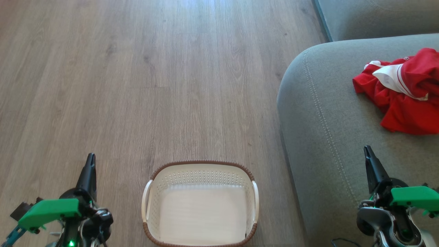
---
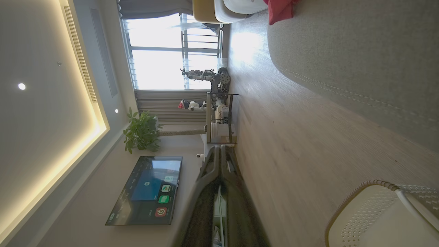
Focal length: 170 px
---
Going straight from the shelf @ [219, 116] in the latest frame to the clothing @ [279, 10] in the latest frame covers 2.63 meters.
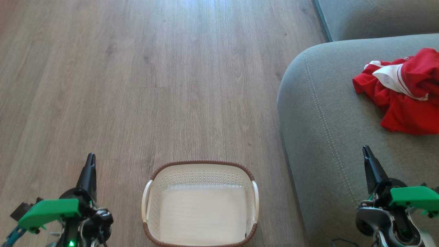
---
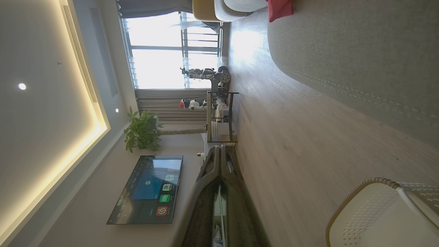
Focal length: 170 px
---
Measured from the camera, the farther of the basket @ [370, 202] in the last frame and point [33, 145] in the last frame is point [33, 145] in the last frame.
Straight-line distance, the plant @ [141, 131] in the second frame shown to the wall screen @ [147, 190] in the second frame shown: 1.19 meters.
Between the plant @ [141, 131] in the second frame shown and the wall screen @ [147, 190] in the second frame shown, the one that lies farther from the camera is the plant.
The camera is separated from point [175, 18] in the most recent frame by 3.17 meters.
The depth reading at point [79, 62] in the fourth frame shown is 2.87 meters.
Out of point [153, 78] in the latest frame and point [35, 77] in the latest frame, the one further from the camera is point [153, 78] in the latest frame.
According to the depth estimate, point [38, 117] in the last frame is 2.23 meters from the camera.
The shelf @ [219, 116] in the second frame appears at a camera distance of 2.99 meters.
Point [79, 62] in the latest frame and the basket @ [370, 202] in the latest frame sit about 3.89 meters from each other.
